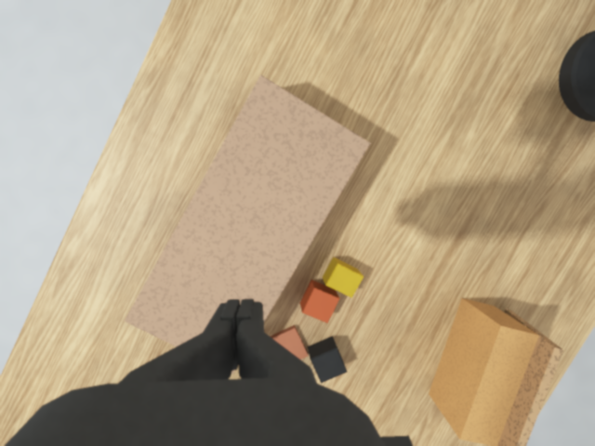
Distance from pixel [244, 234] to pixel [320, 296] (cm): 11
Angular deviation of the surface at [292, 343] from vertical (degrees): 90
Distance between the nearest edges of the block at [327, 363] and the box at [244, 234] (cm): 7
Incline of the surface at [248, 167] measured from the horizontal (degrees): 0
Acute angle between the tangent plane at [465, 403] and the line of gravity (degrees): 0
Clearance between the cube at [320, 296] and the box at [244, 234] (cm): 4
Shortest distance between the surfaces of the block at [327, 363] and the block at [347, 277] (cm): 5
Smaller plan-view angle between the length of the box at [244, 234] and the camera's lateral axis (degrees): 60
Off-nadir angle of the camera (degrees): 10
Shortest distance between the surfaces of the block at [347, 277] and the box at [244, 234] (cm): 4
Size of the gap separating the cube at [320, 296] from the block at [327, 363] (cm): 3
